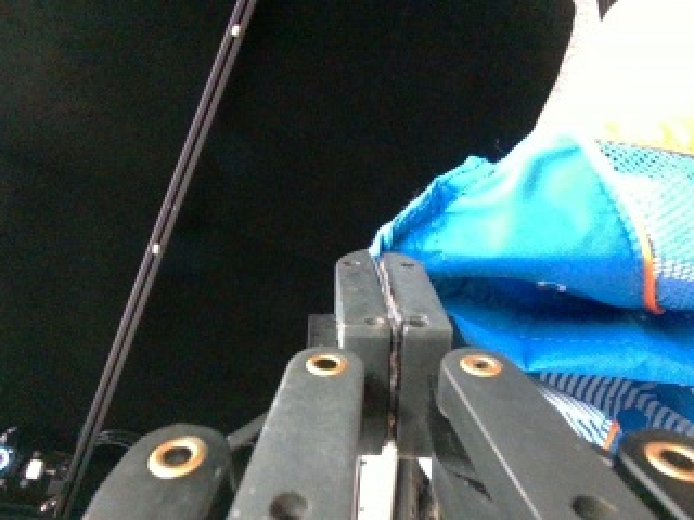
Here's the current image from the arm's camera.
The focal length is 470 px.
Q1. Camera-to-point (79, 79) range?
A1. About 37.8 inches

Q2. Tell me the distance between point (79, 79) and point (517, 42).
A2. About 40.2 inches

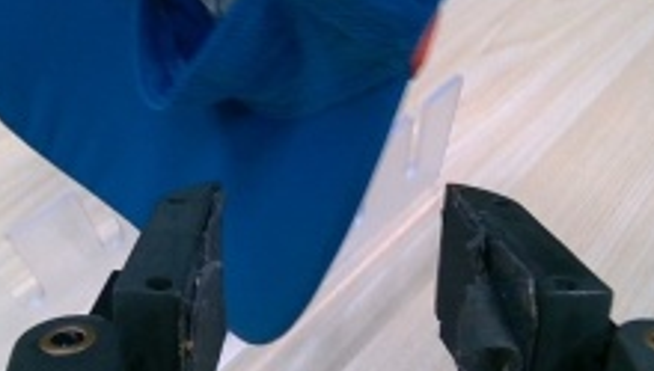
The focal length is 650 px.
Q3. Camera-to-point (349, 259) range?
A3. About 11.6 inches

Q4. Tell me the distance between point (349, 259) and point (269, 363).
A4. About 2.5 inches

